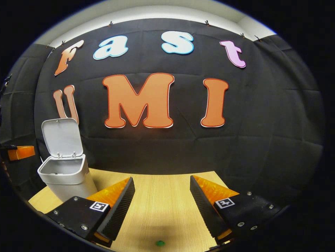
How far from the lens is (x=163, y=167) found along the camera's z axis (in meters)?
0.627

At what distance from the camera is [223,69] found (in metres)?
0.478

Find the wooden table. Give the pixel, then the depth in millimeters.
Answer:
(161, 206), 367 millimeters

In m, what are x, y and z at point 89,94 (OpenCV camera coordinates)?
(-0.428, -0.202, 0.486)

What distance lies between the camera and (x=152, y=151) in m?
0.591

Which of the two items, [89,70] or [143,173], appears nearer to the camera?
[89,70]

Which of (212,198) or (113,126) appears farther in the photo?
(113,126)

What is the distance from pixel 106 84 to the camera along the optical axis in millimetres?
473

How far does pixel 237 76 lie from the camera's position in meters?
0.489

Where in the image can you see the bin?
(68, 178)

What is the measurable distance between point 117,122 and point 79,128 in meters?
0.280

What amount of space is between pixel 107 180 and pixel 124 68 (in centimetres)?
71.9

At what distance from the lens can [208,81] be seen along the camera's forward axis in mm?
495

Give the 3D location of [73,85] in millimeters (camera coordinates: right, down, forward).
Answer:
(-548, -278, 444)

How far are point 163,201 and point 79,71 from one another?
0.918 meters

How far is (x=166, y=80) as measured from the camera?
48.5 cm

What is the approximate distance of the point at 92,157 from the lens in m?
0.596

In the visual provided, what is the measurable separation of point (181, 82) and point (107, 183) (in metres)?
0.745

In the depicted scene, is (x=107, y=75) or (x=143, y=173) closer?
(x=107, y=75)
